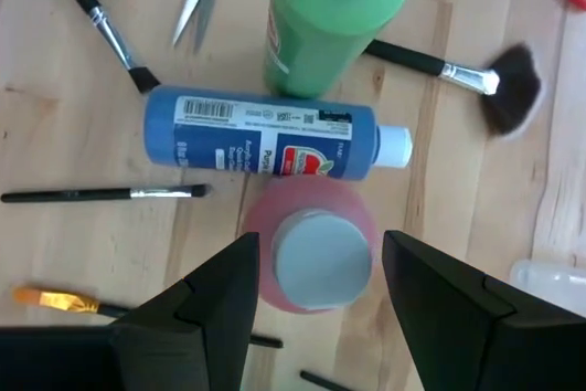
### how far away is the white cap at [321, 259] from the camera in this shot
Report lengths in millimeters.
I'd say 99 mm.

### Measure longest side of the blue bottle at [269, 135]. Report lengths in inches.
Best guess, 6.4 in.

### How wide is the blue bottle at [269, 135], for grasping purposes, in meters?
I'd put it at 0.044 m.

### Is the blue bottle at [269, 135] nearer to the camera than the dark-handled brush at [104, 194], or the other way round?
The blue bottle is nearer the lens.

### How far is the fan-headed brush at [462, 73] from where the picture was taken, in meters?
The fan-headed brush at [462, 73] sits about 0.262 m away.

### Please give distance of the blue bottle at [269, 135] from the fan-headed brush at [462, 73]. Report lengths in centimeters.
Roughly 15.9 cm in a straight line.

